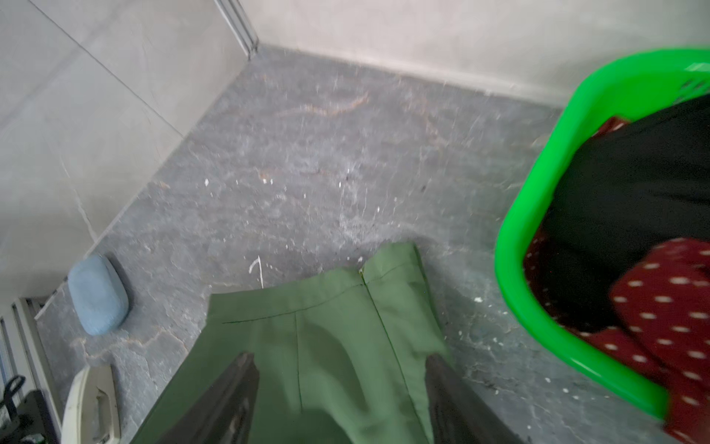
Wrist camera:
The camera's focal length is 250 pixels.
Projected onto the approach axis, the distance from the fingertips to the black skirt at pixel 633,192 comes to 11.2 cm.
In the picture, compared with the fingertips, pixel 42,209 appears higher.
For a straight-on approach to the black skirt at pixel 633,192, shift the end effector 21.4 cm right and 2.4 cm up.
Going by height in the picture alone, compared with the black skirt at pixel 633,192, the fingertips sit lower.
